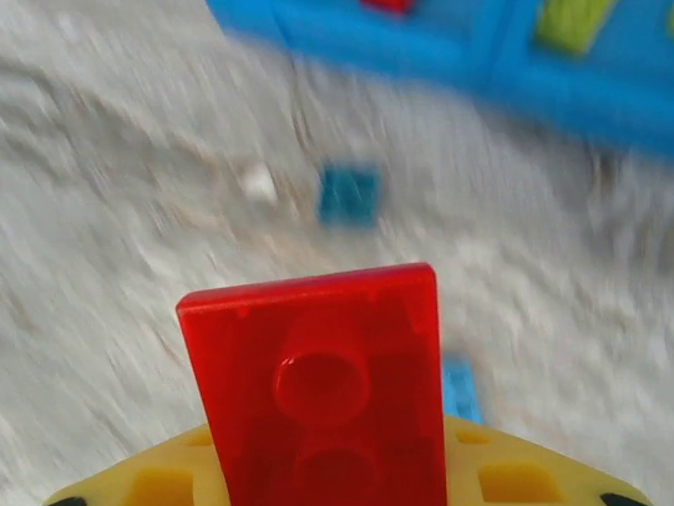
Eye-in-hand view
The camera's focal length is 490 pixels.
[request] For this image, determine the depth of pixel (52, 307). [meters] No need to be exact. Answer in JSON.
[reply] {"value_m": 0.30}
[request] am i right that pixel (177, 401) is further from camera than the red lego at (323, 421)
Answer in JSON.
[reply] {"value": true}
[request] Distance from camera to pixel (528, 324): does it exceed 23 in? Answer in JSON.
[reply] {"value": false}
